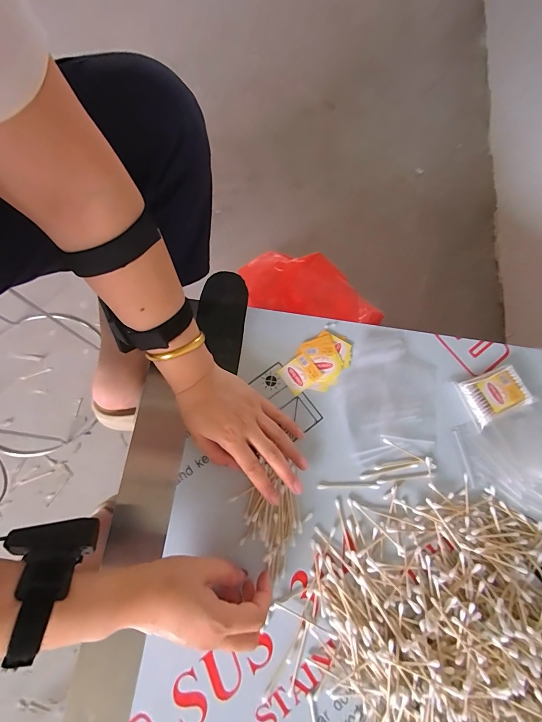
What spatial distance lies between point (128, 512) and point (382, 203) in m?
1.233

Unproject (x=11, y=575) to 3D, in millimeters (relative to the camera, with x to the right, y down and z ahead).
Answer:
(-197, 163, 268)

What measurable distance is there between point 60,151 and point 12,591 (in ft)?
1.007

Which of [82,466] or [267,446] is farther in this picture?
[82,466]

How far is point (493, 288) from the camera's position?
3.377 ft

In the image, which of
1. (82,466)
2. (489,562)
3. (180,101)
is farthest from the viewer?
(82,466)

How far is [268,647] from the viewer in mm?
364

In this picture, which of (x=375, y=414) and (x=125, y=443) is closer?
(x=375, y=414)

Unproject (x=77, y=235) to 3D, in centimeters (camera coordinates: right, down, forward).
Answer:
(-14.5, -9.4, 26.4)

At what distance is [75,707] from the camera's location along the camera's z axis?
1.121 feet

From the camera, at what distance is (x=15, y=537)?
1.013 feet

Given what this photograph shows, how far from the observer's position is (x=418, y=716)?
13.17 inches

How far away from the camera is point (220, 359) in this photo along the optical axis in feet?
1.457

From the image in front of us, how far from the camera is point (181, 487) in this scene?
40.2 cm

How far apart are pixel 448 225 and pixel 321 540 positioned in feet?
3.647

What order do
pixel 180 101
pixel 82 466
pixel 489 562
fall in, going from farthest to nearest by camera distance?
pixel 82 466
pixel 489 562
pixel 180 101

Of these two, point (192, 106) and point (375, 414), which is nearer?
point (192, 106)

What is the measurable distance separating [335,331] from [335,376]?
6.1cm

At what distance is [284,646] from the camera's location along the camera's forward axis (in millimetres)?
363

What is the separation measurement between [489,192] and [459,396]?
101.0 centimetres

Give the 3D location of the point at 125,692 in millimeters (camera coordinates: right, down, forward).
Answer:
(-143, 324, 346)

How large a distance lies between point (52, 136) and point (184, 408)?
0.846 ft

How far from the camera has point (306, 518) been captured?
0.398 m
